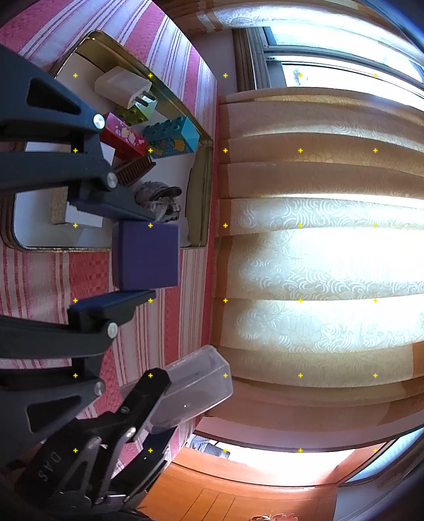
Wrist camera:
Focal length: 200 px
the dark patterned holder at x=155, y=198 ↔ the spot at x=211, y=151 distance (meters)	0.192
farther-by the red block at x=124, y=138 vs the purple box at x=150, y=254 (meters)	0.042
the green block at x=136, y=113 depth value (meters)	0.157
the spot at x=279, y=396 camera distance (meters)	0.466
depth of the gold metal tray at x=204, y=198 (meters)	0.326
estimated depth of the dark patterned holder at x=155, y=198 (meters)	0.183
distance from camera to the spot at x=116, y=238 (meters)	0.096
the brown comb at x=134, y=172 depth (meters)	0.191
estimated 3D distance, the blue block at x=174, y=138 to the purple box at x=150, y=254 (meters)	0.160
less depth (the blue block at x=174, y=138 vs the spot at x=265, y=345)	blue block at x=174, y=138
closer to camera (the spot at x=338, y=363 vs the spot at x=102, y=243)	spot at x=102, y=243
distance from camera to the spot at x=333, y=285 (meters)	0.387
